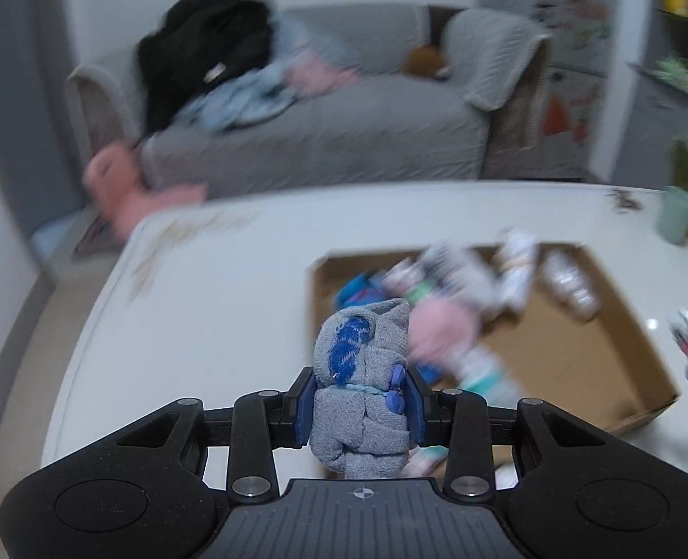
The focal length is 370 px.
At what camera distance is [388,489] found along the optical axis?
6.0 centimetres

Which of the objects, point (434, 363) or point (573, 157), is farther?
point (573, 157)

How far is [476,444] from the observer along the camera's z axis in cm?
7.3

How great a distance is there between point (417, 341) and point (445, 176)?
1046 millimetres

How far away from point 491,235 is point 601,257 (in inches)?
6.89

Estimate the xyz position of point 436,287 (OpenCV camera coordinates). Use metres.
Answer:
(0.093, 0.008, 0.366)

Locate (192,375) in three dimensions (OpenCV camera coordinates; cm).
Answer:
(-15.4, 9.5, 34.5)

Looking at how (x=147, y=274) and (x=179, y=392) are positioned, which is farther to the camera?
(x=147, y=274)

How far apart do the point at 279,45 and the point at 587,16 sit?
124.8cm

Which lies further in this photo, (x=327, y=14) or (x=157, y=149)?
(x=327, y=14)

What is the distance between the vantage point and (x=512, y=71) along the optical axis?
96.6cm

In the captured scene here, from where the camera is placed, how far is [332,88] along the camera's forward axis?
1.270 meters

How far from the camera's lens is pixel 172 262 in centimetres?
48.0

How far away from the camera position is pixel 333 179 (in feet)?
3.941

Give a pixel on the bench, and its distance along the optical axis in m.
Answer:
(205, 293), 0.431 m

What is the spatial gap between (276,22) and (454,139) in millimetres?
861

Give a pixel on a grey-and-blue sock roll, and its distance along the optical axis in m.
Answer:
(362, 377), 0.130 m

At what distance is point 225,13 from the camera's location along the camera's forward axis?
42.42 inches

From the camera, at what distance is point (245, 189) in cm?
118.5
